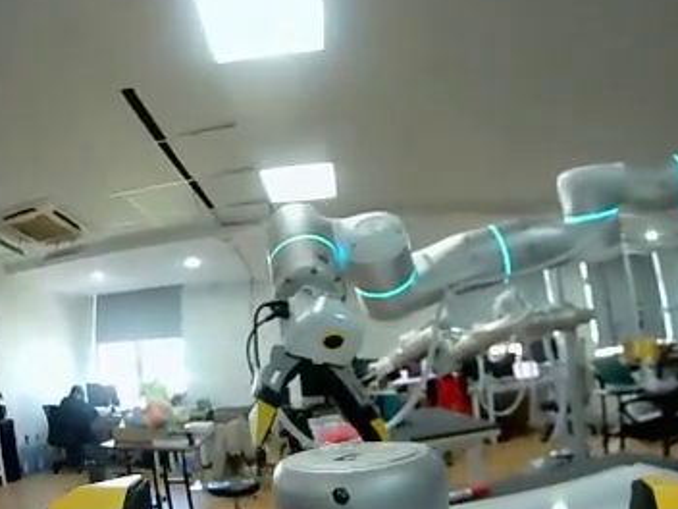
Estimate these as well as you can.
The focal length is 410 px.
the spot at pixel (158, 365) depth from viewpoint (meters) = 4.6
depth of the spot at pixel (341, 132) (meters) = 2.8
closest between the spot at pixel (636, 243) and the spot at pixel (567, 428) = spot at pixel (567, 428)
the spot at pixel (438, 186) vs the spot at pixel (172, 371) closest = spot at pixel (438, 186)
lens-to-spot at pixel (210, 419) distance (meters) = 3.7
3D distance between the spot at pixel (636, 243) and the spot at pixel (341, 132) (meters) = 3.9
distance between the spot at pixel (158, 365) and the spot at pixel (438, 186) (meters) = 3.8
